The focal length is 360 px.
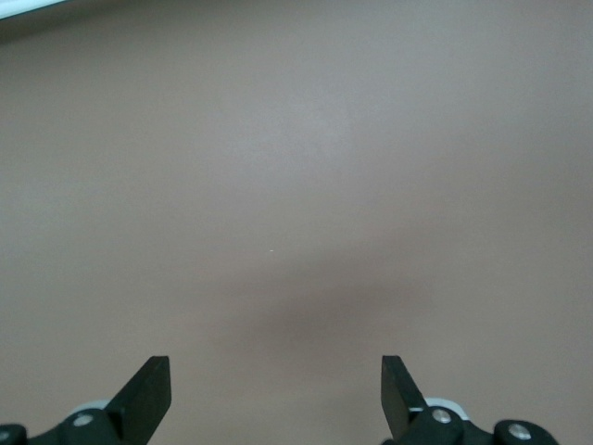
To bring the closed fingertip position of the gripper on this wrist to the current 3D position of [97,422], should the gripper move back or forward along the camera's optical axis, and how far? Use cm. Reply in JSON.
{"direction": "back", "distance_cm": 6.2}

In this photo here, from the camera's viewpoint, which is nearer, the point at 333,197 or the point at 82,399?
the point at 333,197

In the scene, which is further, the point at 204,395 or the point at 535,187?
the point at 204,395

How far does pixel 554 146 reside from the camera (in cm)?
56.2

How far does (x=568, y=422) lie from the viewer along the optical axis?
0.610 meters

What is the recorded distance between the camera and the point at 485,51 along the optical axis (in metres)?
0.550

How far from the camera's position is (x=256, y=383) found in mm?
620

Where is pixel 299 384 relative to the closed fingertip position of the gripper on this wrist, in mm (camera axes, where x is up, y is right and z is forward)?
(-210, 11, 453)

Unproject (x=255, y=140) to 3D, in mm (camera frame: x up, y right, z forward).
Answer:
(138, -71, 575)

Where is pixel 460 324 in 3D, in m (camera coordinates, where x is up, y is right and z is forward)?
(-0.163, 0.269, 0.597)

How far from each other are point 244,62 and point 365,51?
0.190 meters

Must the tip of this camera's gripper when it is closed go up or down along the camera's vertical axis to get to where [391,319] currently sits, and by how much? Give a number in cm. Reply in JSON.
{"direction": "down", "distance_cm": 9.3}

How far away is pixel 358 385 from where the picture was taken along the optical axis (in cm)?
61.4

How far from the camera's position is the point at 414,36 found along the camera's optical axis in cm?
55.1

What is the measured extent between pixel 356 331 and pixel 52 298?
0.525 meters

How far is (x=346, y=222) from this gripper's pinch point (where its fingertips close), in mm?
435

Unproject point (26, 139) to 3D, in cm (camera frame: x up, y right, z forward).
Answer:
(14.3, -44.9, 58.6)

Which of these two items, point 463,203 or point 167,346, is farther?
point 167,346

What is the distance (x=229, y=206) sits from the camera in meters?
0.588

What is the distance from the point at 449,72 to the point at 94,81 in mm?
563

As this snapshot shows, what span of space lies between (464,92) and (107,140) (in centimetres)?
57.7

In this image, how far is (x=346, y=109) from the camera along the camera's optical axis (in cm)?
56.6

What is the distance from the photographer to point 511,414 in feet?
2.004

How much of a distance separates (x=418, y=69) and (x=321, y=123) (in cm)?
17.1

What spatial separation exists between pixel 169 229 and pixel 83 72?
0.933 feet
